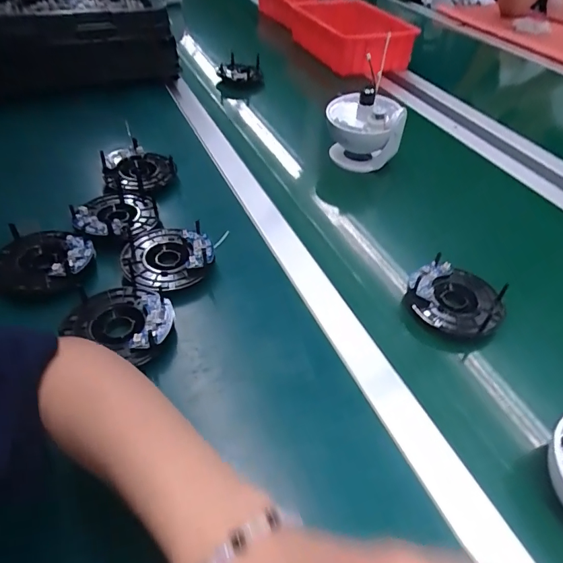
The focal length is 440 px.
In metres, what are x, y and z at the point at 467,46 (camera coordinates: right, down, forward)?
(0.615, -0.775, 1.443)

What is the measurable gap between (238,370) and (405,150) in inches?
17.84

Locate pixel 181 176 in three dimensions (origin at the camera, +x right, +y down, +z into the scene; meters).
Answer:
(-0.143, -0.151, 0.627)

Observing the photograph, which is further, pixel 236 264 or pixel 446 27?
pixel 446 27

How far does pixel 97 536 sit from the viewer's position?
11.08 inches

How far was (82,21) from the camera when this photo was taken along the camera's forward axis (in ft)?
2.549

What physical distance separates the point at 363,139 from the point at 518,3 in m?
1.129

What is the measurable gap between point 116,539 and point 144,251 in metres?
0.299

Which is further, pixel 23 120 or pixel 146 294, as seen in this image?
pixel 23 120

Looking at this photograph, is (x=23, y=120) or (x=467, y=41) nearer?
(x=23, y=120)

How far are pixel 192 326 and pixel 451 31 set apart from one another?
1.468 meters

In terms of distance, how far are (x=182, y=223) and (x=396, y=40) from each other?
0.683 m

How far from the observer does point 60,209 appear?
0.857 metres

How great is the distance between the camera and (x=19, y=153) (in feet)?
2.678

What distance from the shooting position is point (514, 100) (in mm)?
1441

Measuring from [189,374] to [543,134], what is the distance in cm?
158.9

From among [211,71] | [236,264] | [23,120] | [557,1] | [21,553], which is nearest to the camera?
[21,553]

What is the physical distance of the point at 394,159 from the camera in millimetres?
686

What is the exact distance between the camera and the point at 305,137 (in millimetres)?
1344

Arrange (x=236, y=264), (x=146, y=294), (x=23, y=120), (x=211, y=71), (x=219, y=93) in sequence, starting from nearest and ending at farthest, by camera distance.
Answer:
(x=146, y=294) → (x=236, y=264) → (x=23, y=120) → (x=219, y=93) → (x=211, y=71)

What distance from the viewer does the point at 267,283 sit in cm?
47.5

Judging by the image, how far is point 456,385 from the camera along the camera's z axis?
47.9 cm

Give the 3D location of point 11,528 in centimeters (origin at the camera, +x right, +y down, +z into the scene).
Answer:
(-16.5, 15.1, 26.7)
